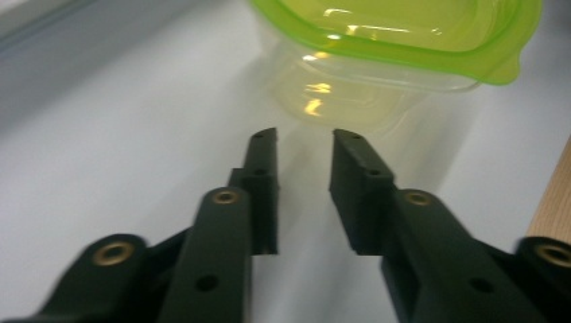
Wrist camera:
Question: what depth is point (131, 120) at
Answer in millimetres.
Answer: It's 135 millimetres away.

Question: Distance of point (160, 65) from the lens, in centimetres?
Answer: Somewhere near 15.0 centimetres.

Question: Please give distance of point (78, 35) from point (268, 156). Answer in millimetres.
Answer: I'd say 137 millimetres.

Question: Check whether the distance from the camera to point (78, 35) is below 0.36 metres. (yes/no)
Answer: Yes

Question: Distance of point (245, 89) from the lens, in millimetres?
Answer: It's 149 millimetres away.

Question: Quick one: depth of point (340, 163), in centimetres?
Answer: Its depth is about 9.9 centimetres.

